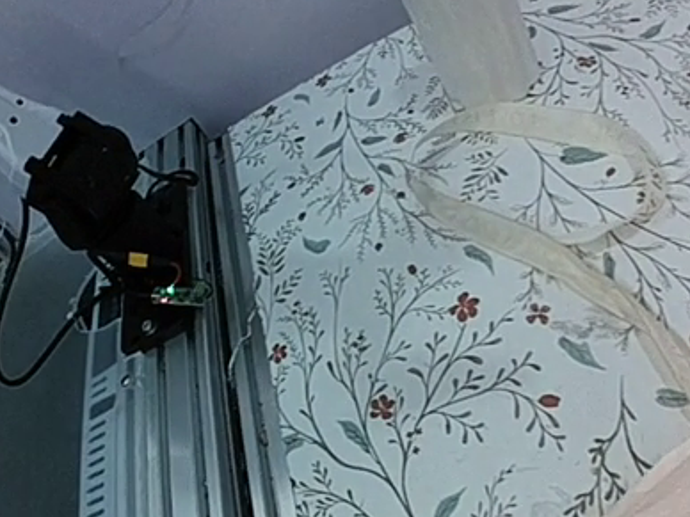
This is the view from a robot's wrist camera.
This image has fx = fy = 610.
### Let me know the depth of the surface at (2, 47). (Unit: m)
0.565 m

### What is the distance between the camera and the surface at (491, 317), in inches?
13.6 in

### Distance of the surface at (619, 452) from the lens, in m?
0.264 m

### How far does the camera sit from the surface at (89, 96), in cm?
63.6 cm

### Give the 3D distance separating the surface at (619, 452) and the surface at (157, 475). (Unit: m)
0.292 m

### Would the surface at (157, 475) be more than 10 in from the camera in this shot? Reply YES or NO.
YES

